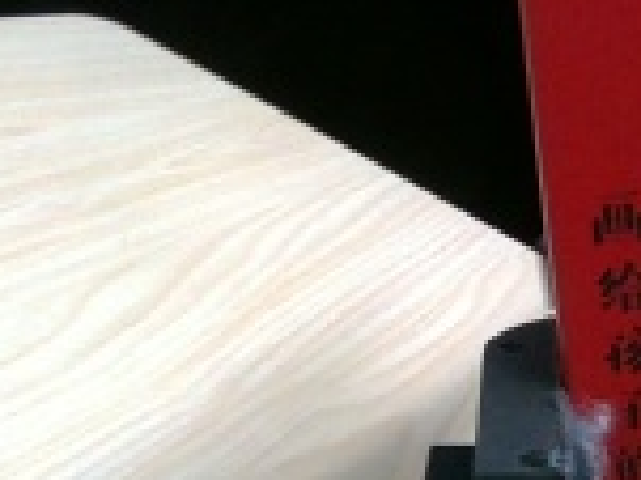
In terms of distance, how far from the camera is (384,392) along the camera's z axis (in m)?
0.390

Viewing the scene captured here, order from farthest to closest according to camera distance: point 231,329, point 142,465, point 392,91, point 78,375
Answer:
point 392,91
point 231,329
point 78,375
point 142,465

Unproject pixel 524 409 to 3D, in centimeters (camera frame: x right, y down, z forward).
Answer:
(1.9, 1.6, 8.6)

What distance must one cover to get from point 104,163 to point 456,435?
0.755ft

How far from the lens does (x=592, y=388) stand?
86 mm

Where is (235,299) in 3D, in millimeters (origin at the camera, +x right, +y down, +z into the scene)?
(-35, 27, 423)

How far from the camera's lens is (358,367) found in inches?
15.81

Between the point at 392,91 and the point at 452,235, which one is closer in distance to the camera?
the point at 452,235

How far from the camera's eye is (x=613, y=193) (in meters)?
0.081

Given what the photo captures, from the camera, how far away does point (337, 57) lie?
4.828ft

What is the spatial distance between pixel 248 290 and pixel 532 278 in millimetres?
176

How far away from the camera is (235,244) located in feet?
1.524

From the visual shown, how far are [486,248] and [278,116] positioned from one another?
16.6 centimetres

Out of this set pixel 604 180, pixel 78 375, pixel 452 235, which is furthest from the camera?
pixel 452 235

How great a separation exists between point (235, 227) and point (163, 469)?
0.583ft

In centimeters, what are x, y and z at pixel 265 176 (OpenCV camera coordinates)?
(-2.7, -3.4, 53.8)

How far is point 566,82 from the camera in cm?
7.9

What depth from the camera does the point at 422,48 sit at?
4.516 ft

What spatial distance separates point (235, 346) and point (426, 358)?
8.7cm

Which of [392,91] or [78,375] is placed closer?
[78,375]

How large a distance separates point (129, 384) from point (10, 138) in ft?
0.611

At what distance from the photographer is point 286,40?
152.5cm

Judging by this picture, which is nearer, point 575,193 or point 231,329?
point 575,193
